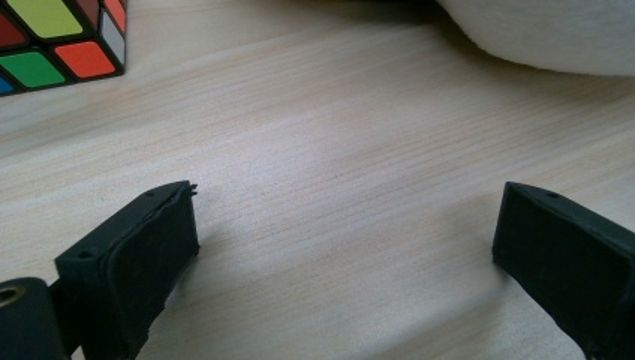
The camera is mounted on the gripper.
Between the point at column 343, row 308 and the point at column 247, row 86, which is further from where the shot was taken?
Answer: the point at column 247, row 86
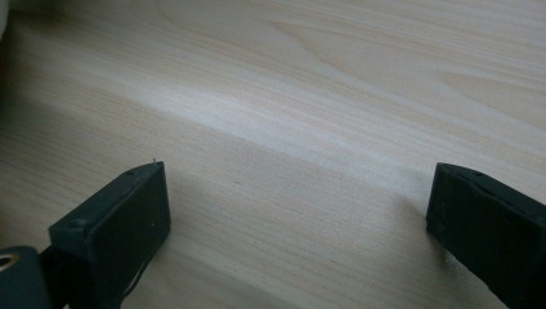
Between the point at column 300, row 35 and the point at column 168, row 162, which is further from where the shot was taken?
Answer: the point at column 300, row 35
